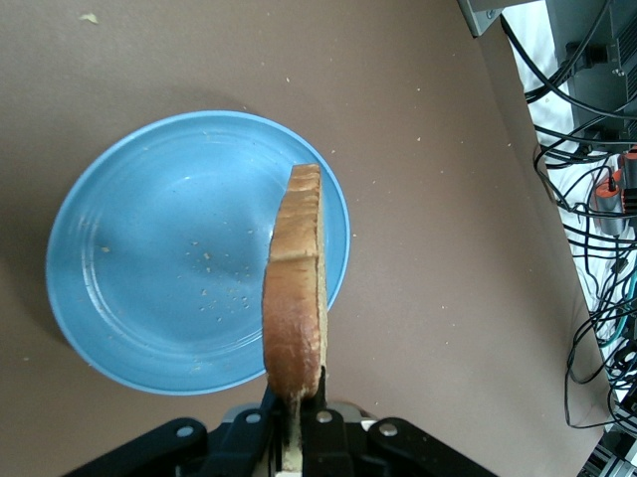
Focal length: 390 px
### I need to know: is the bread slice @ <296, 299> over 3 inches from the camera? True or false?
true

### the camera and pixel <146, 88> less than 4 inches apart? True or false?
false

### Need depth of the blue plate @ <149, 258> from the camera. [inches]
9.9 inches

